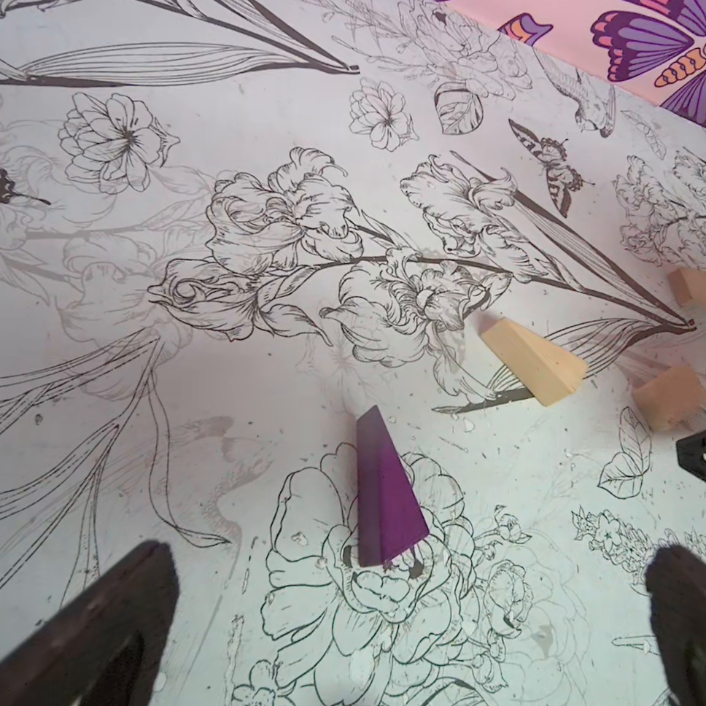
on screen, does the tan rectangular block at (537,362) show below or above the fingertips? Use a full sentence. The tan rectangular block at (537,362) appears above the fingertips in the picture.
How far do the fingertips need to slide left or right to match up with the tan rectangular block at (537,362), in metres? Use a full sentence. To line the gripper up with the tan rectangular block at (537,362), it needs to move 0.073m right.
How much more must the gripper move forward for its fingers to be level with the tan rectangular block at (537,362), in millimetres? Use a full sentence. Projected onto the approach axis, the distance from the fingertips to the tan rectangular block at (537,362) comes to 184mm.
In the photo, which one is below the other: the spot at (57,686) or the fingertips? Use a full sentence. The spot at (57,686) appears below the fingertips in the photo.
